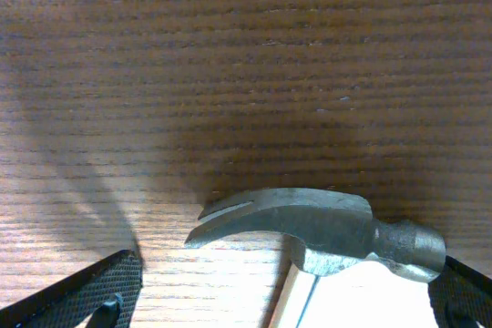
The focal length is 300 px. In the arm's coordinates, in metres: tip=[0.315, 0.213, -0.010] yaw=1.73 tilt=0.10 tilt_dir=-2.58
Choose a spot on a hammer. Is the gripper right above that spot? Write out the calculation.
Hammer: pixel (342, 238)
Where the gripper would land: (283, 266)
Gap right in the picture ≈ 0.015 m
Gap up in the picture ≈ 0.021 m
Picture right, in the arm's axes = (cos(yaw), sin(yaw)) = (cos(1.73), sin(1.73)) = (-0.159, 0.987)
Picture up, in the arm's axes = (-sin(yaw), cos(yaw)) = (-0.987, -0.159)
Move = gap right · picture right + gap up · picture up = 0.015 · (-0.159, 0.987) + 0.021 · (-0.987, -0.159) = (-0.023, 0.011) m
New position = tip + move = (0.315, 0.213) + (-0.023, 0.011) = (0.292, 0.224) m
Distance to move = √((-0.023)² + 0.011²) = 0.025 m
Lined up (within 0.02 m)? 0.025 ≥ 0.02, so no
